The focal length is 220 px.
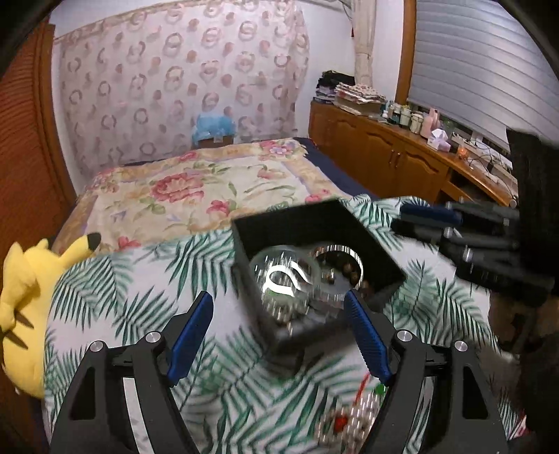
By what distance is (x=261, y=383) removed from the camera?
0.15 meters

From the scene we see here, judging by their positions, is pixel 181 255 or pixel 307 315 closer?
pixel 307 315

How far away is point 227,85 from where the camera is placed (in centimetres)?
150.6

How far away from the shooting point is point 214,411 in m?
0.13

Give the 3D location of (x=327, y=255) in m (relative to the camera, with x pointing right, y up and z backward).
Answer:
(0.053, -0.020, -0.236)

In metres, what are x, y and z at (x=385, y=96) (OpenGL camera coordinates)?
(0.969, 1.288, -1.469)

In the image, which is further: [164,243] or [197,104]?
[197,104]

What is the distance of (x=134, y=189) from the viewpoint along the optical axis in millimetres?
888

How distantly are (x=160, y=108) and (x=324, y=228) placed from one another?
188.9cm

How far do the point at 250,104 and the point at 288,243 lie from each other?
1.91 m

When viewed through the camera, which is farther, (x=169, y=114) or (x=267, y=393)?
(x=169, y=114)

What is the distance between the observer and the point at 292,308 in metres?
0.19

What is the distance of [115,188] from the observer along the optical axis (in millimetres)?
863

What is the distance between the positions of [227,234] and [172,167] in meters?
1.02

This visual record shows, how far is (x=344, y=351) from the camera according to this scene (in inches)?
6.79

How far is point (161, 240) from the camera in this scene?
2.044ft

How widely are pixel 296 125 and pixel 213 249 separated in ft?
6.96
